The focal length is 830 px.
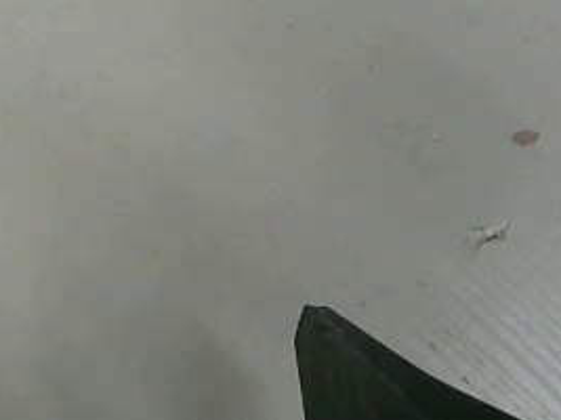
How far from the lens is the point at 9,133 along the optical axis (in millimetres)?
218

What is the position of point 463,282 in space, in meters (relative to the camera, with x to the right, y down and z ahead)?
(0.042, 0.017, 0.202)

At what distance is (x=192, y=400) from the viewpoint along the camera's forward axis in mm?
195

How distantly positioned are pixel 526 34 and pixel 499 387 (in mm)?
90

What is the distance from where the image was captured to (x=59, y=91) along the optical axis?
0.727 feet

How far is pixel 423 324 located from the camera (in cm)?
20.0

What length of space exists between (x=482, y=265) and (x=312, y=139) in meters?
0.051

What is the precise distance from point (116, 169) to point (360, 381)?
119 millimetres

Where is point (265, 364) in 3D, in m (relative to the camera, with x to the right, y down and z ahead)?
(-0.004, 0.036, 0.197)

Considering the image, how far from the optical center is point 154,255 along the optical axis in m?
0.206

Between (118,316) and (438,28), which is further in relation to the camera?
(438,28)

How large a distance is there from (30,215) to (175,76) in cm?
5.4

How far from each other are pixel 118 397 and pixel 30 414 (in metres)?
0.022

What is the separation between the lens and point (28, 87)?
0.222 metres

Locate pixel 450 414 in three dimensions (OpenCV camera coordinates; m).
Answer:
(0.019, 0.023, 0.098)

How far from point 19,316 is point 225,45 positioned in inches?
3.56

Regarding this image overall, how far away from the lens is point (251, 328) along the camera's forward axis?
0.656 feet

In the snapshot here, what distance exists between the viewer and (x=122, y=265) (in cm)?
20.5

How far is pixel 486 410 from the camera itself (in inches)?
3.99
